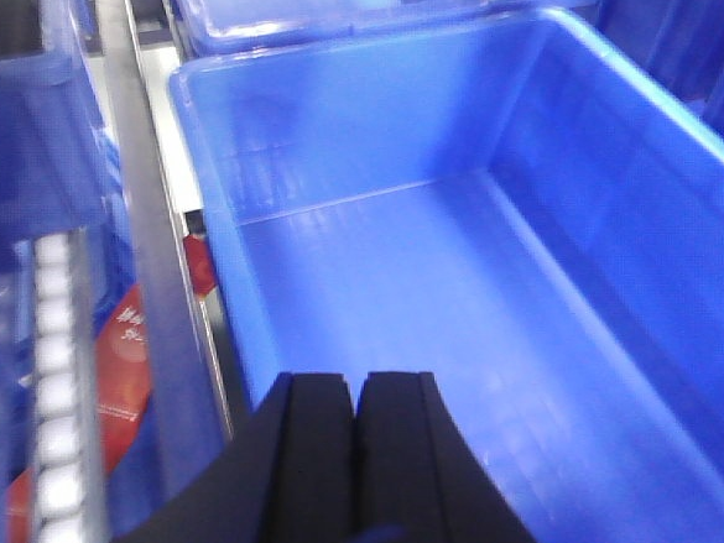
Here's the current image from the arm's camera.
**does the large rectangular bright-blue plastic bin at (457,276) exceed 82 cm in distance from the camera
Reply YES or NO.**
NO.

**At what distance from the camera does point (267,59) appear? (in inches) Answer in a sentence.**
Point (267,59) is at a depth of 17.3 in.

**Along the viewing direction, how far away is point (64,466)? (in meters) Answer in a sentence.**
Looking through the camera, point (64,466) is about 0.417 m away.

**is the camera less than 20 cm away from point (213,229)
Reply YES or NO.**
NO.

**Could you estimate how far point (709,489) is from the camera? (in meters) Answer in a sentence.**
The distance from the camera to point (709,489) is 0.408 m.

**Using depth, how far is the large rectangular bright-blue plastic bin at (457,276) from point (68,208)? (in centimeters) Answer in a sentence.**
The straight-line distance between the large rectangular bright-blue plastic bin at (457,276) and point (68,208) is 34.2 cm.

